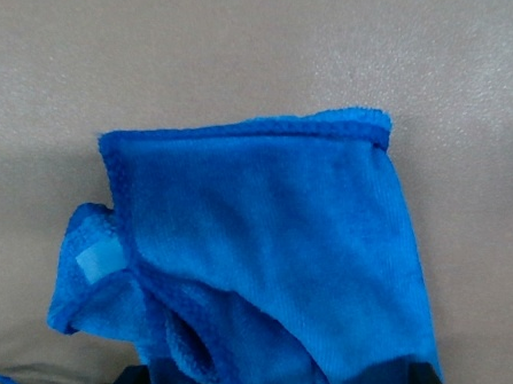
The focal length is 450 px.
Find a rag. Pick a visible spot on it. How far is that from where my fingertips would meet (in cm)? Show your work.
Where the fingertips would meet: pixel (279, 373), depth ~ 16.4 cm
Rag: pixel (272, 279), depth ~ 13.8 cm
Ahead = object depth - fingertip depth = 13.8 - 16.4 = -2.6 cm
Right of the fingertips ~ -0.1 cm
Down from the fingertips ~ -3.9 cm
Total distance = sqrt(ahead**2 + right**2 + down**2) = sqrt((-2.6)**2 + (-0.1)**2 + (-3.9)**2) = 4.7 cm
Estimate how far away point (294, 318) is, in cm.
13.9
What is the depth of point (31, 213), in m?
0.16
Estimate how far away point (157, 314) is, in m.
0.14
